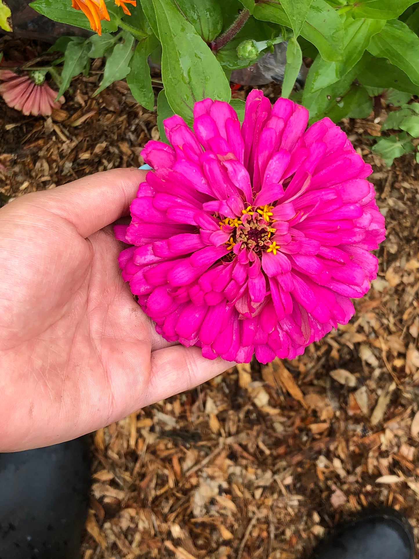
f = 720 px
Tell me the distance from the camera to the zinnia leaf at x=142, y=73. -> Close to 19.1 inches.
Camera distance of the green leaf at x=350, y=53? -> I'd estimate 17.9 inches.
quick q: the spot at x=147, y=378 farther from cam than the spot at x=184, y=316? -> yes
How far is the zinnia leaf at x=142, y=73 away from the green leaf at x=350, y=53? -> It's about 5.4 inches.
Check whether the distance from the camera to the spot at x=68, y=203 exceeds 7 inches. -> yes
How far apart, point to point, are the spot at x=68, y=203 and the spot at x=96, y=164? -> About 8.5 inches, straight-line.
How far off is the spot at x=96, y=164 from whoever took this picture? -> Its depth is about 25.5 inches.
